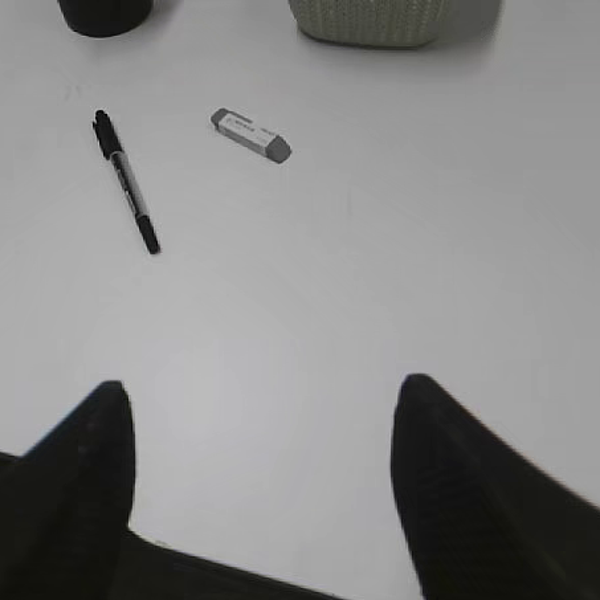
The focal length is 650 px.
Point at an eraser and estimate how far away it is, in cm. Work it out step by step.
Location: (229, 122)
Opposite edges: (213, 114), (289, 155)
Apparent size = sqrt((289 - 213)^2 + (155 - 114)^2) = 86 px
Physical size ≈ 6.5 cm
Depth = focal length * physical size / apparent size = 650 * 6.5 / 86 = 49.1 cm
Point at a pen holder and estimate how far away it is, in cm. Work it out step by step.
Location: (364, 23)
Opposite edges: (298, 23), (441, 23)
Apparent size = 441 - 298 = 143 px
Physical size ≈ 10.9 cm
Depth = focal length * physical size / apparent size = 650 * 10.9 / 143 = 49.5 cm
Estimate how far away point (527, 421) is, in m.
0.35
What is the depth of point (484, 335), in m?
0.38
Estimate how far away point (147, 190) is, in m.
0.45
